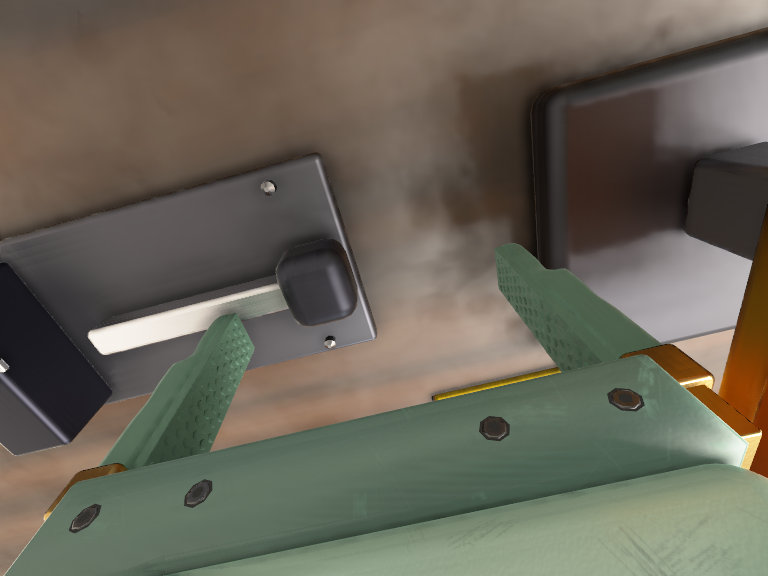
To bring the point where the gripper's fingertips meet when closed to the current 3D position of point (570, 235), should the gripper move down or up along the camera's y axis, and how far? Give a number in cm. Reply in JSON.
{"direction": "up", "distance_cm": 2.8}

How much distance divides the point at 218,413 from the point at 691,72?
0.209m

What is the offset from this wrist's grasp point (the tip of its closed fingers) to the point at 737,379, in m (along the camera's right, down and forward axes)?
(0.088, 0.016, -0.071)

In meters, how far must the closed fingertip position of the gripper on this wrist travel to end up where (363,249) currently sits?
0.037

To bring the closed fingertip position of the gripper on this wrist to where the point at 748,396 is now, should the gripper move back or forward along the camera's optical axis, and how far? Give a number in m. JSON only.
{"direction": "back", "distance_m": 0.073}

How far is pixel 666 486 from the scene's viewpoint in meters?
0.043

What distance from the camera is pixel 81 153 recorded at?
15.2 cm

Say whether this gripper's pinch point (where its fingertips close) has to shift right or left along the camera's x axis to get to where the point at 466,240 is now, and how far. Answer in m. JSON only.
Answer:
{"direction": "right", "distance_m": 0.049}

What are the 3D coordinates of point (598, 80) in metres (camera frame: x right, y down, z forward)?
(0.080, -0.077, 0.132)

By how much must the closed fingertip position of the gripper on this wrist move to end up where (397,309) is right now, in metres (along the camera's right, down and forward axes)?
(0.014, 0.007, 0.044)

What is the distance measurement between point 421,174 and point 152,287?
14.0 centimetres

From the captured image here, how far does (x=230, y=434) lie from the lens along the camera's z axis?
23.3 cm

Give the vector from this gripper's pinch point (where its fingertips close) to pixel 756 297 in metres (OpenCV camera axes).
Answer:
(0.082, -0.003, -0.081)

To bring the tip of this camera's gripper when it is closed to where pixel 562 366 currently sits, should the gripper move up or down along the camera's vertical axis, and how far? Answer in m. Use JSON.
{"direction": "down", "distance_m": 0.017}

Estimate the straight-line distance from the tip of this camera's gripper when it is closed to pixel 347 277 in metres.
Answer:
0.014

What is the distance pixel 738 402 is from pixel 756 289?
2.9 cm

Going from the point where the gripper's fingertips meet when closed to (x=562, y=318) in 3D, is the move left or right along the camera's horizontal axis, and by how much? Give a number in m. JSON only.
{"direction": "right", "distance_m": 0.055}

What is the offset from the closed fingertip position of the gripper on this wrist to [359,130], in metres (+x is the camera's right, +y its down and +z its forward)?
(-0.004, -0.074, 0.002)

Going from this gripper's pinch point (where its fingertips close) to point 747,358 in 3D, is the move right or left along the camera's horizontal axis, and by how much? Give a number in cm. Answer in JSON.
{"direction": "right", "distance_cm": 8.6}

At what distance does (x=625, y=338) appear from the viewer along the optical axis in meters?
0.083
